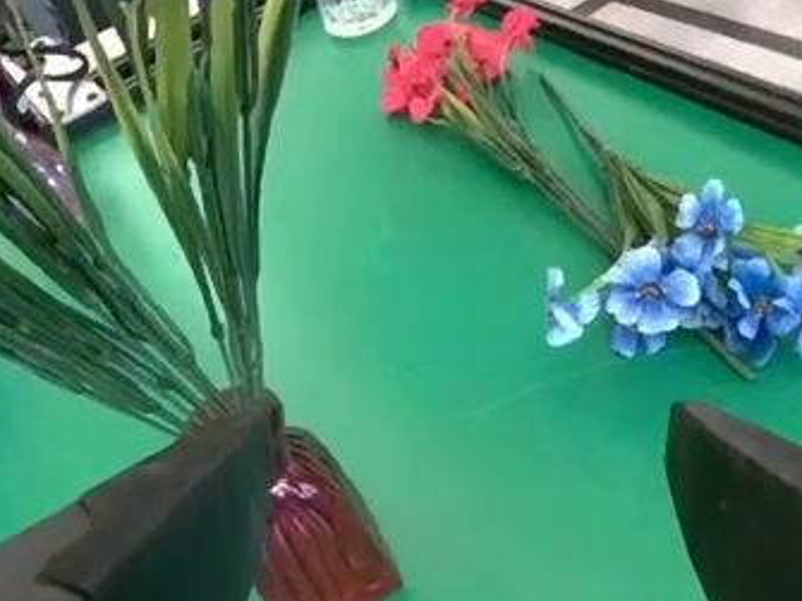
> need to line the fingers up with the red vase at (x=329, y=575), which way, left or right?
left
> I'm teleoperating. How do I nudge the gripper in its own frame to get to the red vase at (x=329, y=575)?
1.5 in to the left / 5.7 in down / 5.8 in forward
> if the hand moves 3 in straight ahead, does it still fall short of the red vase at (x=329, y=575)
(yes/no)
yes
